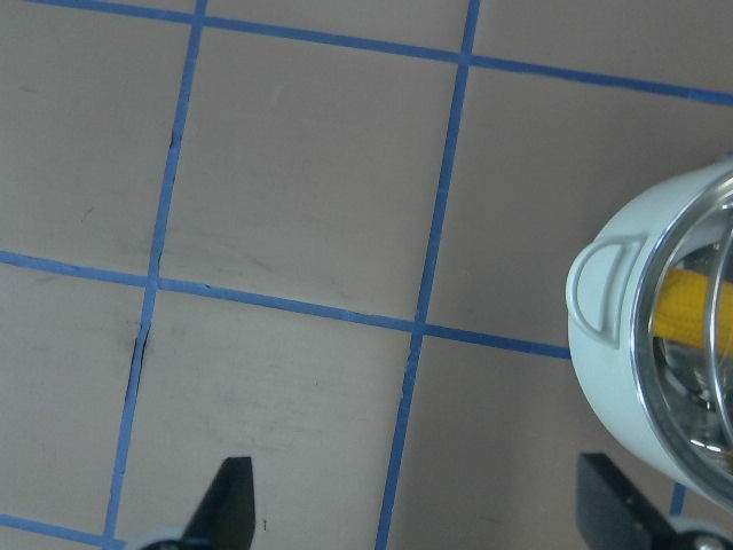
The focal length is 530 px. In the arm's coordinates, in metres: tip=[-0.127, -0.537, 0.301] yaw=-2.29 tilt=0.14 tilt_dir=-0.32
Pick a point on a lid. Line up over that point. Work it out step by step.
Lid: at (683, 320)
Going straight down, the gripper lands at: (403, 351)
Gap right in the image ≈ 0.188 m
Gap up in the image ≈ 0.030 m
Image right, in the arm's axes = (cos(yaw), sin(yaw)) = (cos(-2.29), sin(-2.29)) = (-0.659, -0.752)
Image up, in the arm's axes = (-sin(yaw), cos(yaw)) = (0.752, -0.659)
Move = gap right · image right + gap up · image up = 0.188 · (-0.659, -0.752) + 0.030 · (0.752, -0.659) = (-0.101, -0.161) m
New position = tip + move = (-0.127, -0.537) + (-0.101, -0.161) = (-0.228, -0.698) m
Length of the move = √((-0.101)² + (-0.161)²) = 0.190 m
Lined up before moving (within 0.02 m)? 0.190 ≥ 0.02, so no
